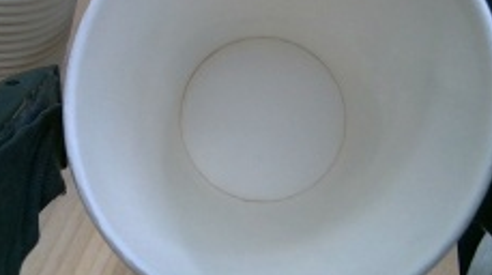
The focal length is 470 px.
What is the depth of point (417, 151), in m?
0.09
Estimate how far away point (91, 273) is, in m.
0.20
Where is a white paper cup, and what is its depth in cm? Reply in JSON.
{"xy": [286, 89], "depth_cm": 12.4}
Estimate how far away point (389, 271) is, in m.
0.08
